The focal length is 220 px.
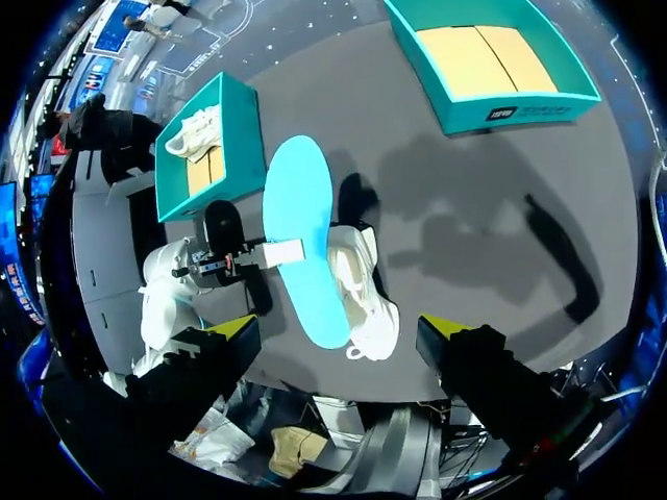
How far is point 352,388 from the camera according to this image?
0.497 m

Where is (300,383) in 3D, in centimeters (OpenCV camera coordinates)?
(-11.4, 43.6, 56.1)

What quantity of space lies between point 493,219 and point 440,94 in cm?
24.4

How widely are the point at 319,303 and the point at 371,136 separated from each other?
0.338 metres

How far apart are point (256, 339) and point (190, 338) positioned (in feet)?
0.133

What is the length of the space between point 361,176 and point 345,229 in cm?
12.5

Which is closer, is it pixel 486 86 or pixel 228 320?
pixel 486 86

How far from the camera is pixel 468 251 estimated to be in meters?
0.367

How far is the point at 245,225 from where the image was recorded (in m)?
0.550

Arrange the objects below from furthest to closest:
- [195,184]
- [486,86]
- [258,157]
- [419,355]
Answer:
1. [195,184]
2. [258,157]
3. [419,355]
4. [486,86]

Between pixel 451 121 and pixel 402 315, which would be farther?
pixel 402 315

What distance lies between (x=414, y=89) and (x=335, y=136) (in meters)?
0.203

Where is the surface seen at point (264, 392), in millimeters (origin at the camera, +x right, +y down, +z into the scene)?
(-522, 1071, 1221)

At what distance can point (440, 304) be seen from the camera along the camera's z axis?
0.397 metres

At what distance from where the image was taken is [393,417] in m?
0.641

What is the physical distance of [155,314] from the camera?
24.9 centimetres

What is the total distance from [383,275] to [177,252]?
1.225 feet

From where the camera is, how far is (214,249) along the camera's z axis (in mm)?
241

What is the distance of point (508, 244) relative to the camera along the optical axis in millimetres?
334

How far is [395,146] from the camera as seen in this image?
1.291 feet

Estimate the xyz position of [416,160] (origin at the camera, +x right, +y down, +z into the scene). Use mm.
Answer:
(148, -151, 384)

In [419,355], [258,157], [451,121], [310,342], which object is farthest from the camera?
[310,342]

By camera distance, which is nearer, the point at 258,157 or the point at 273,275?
the point at 258,157
